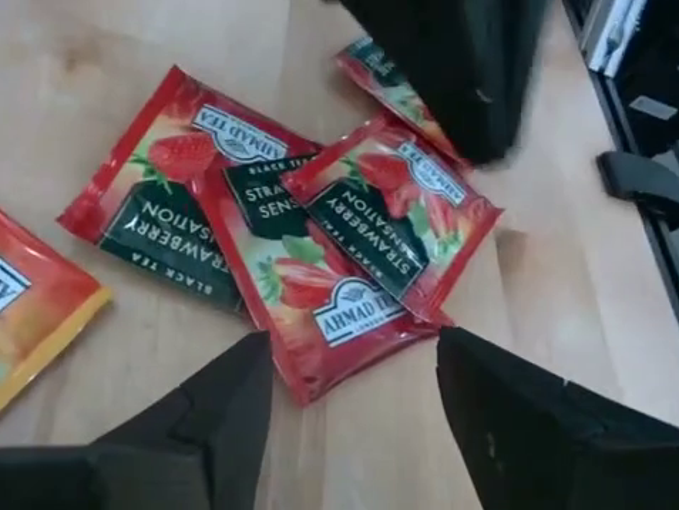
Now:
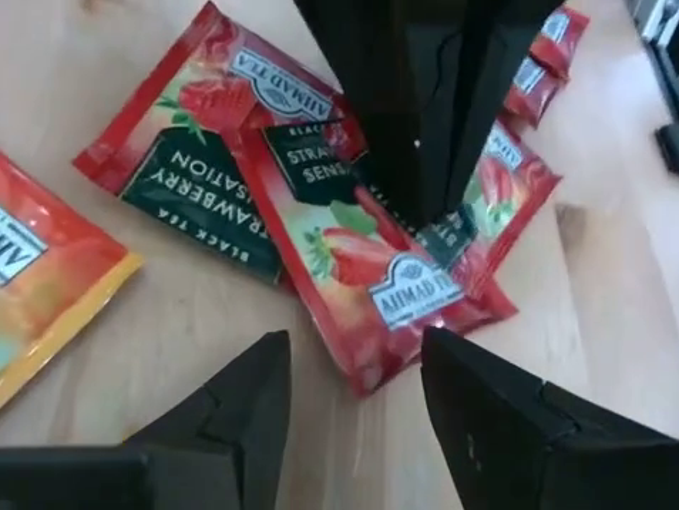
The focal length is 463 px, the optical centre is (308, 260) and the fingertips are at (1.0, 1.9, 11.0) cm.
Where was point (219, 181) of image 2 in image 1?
[185, 225]
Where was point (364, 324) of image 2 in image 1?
[307, 342]
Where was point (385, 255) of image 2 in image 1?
[329, 281]
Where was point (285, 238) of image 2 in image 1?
[241, 269]
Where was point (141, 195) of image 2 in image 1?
[117, 243]
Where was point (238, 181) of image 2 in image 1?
[201, 224]
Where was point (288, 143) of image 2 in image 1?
[246, 181]
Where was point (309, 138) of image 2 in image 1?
[267, 176]
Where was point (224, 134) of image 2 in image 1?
[188, 183]
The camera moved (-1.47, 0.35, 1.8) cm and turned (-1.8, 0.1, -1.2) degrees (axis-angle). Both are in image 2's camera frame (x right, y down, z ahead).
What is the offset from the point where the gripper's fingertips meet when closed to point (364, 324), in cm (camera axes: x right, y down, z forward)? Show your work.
In image 1: (307, 342)
Lens distortion: small
Corrected for the turn = (307, 342) rotated by (1.8, -0.1, 1.2) degrees = (305, 327)
Shift in x = 305 − 364 = -59 px
Pixels from centre = 305 − 308 = -3 px
Depth = (focal length × move right − pixels from centre × move ahead) / shift = (463 × (-1.47) − (-3) × 1.8) / (-59) = (-680.61 − (-5.4)) / (-59) = -675.21 / (-59) = 11.4 cm
Right of the camera = (x − centre x) × depth / focal length = (364 − 308) × 11.4 / 463 = 1.4 cm
Down from the camera = (y − centre y) × depth / focal length = (324 − 260) × 11.4 / 463 = 1.6 cm
Offset = (right, down, depth) − fingertips = (1.4, 1.6, 11.4) − (1.0, 1.9, 11.0) = (0.4, -0.3, 0.4) cm
Between the fingers? maybe
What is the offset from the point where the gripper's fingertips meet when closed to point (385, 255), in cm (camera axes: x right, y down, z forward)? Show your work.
In image 1: (329, 281)
Lens distortion: small
Corrected for the turn = (329, 281) rotated by (1.8, -0.1, 1.2) degrees = (328, 267)
Shift in x = 328 − 385 = -57 px
Pixels from centre = 328 − 308 = 20 px
Depth = (focal length × move right − pixels from centre × move ahead) / shift = (463 × (-1.47) − 20 × 1.8) / (-57) = (-680.61 − 36) / (-57) = -716.61 / (-57) = 12.6 cm
Right of the camera = (x − centre x) × depth / focal length = (385 − 308) × 12.6 / 463 = 2.1 cm
Down from the camera = (y − centre y) × depth / focal length = (255 − 260) × 12.6 / 463 = -0.1 cm
Offset = (right, down, depth) − fingertips = (2.1, -0.1, 12.6) − (1.0, 1.9, 11.0) = (1.1, -2.0, 1.6) cm
Between the fingers? no
